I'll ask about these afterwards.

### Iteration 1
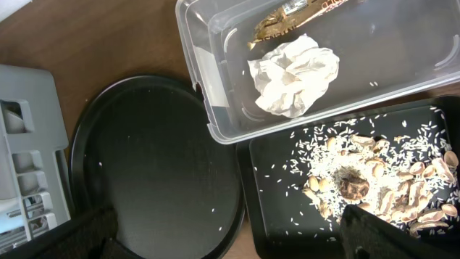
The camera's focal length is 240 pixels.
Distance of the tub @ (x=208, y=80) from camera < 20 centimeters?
no
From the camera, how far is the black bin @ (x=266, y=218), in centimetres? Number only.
36.2
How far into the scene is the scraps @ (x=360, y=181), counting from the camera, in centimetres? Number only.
31.0

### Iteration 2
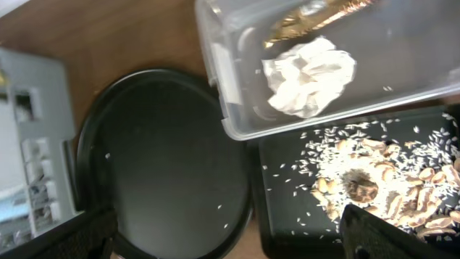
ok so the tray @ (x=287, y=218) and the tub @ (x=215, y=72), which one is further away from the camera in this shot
tray
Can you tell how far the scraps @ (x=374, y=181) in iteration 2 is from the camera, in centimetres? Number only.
31.6
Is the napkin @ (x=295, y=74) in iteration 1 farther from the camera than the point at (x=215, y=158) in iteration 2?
no

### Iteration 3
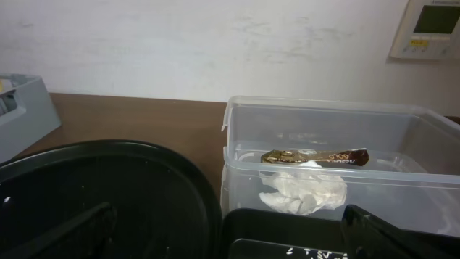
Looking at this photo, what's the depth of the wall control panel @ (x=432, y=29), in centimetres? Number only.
50.7
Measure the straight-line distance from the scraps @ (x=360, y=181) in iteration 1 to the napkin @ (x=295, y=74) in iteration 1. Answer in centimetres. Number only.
16.5
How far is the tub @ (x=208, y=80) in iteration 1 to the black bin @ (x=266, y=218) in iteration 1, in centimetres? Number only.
22.4
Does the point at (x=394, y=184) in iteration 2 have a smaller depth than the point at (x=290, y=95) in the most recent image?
yes
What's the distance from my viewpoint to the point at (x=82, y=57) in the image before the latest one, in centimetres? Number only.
47.7
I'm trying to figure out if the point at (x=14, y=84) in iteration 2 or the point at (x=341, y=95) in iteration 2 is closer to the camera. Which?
point at (x=341, y=95) in iteration 2
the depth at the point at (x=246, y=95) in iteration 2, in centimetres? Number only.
36.6
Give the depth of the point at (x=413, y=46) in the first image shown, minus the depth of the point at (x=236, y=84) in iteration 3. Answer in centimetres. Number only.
-31.4
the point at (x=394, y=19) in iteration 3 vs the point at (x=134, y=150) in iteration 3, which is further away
point at (x=394, y=19) in iteration 3
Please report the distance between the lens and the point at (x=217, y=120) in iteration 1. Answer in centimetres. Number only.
27.3
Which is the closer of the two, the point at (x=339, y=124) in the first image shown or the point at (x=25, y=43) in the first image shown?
point at (x=339, y=124) in the first image shown
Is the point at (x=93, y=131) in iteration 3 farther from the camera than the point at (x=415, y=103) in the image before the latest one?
yes
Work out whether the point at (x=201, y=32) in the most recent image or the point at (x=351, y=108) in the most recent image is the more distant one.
point at (x=201, y=32) in the most recent image
